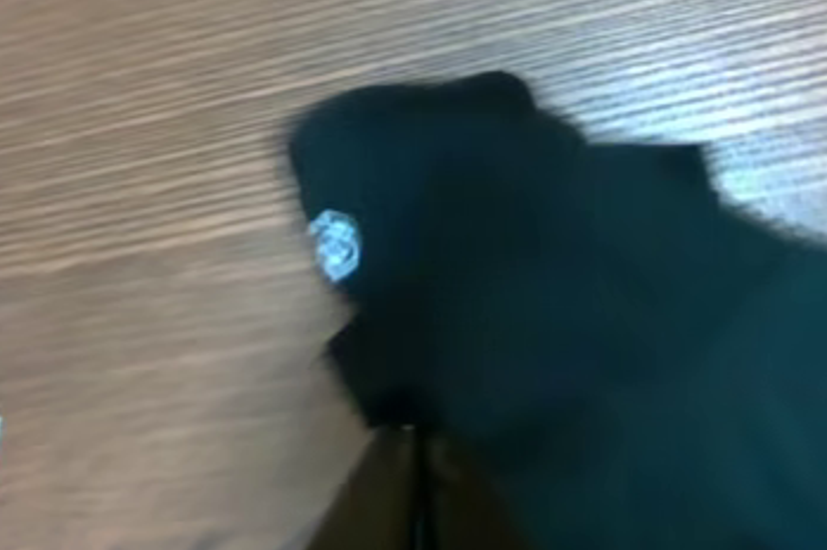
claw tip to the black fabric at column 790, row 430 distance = 6.5 inches
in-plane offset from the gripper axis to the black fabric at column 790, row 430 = 4.1 inches to the right, 3.3 inches down
